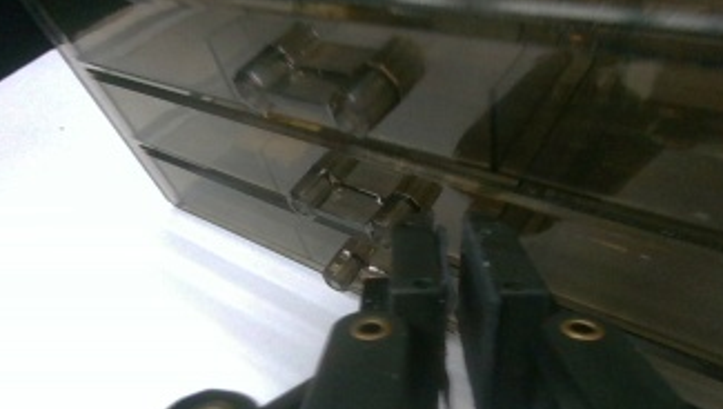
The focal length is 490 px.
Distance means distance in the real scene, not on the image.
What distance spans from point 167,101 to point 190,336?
0.079 meters

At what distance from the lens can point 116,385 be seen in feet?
0.535

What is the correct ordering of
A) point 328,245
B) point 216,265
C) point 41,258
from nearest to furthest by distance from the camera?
point 328,245 → point 216,265 → point 41,258

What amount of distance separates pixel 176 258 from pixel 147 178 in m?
0.061

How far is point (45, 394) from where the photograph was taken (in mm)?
167

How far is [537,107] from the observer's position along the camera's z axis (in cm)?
7.8

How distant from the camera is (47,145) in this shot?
11.17 inches

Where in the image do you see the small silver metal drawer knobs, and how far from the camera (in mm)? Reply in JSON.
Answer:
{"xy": [363, 201], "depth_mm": 113}

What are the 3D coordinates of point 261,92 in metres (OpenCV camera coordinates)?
(-0.020, -0.023, 0.101)

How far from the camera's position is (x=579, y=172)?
74mm

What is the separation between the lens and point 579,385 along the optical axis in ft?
0.182

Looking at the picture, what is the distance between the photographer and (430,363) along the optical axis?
0.074 meters

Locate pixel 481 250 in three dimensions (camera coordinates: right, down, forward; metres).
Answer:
(0.021, 0.008, 0.082)

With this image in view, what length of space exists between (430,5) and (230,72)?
0.203 feet

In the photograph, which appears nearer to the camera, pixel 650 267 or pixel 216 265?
pixel 650 267

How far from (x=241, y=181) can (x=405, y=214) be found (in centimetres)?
8.0

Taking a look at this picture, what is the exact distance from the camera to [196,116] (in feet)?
0.489

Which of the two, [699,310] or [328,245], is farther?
[328,245]
